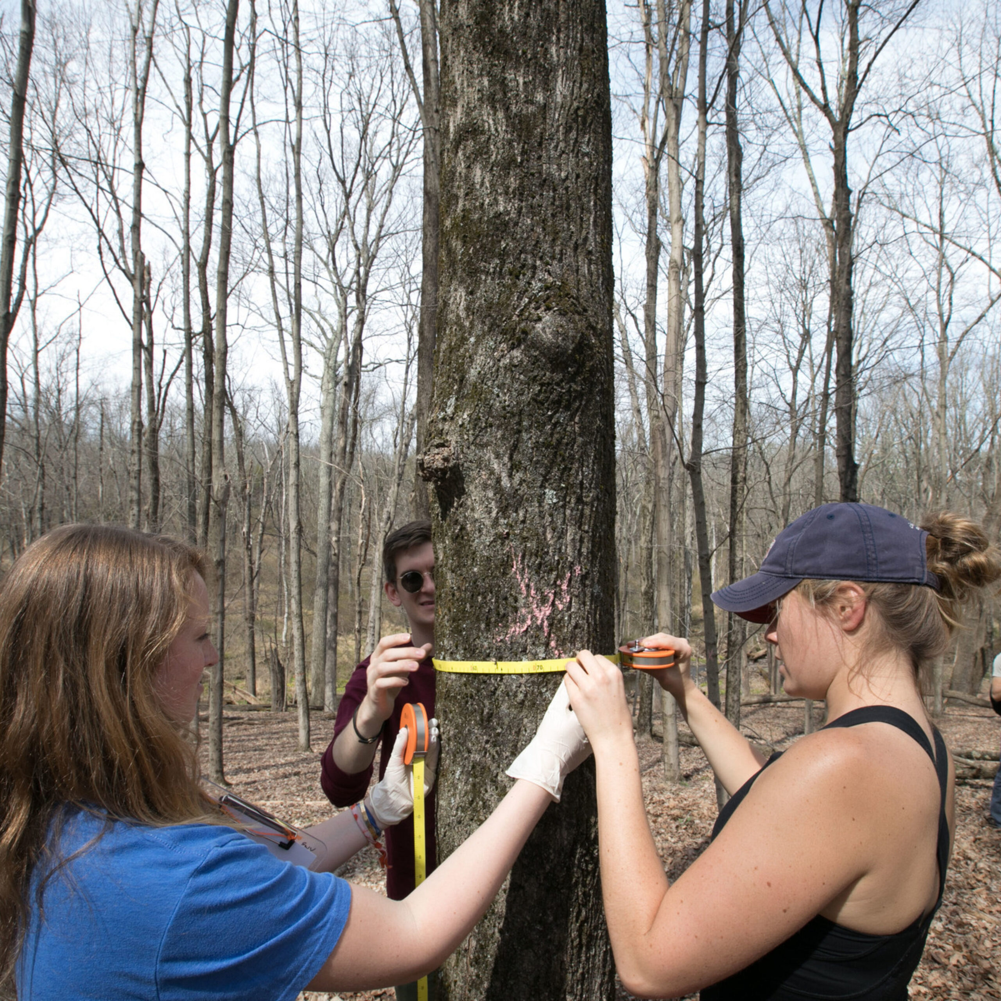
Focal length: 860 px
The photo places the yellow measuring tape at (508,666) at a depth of 1.27 m.
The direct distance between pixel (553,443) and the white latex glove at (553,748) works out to 0.44 m.
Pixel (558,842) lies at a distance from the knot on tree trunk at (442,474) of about 0.57 m.
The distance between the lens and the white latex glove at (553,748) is 1.15 m.
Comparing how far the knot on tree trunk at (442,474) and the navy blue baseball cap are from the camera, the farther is the knot on tree trunk.
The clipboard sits 1.24 m from the camera.
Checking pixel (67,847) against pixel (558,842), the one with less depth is pixel (67,847).
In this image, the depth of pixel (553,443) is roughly 1.30 m.
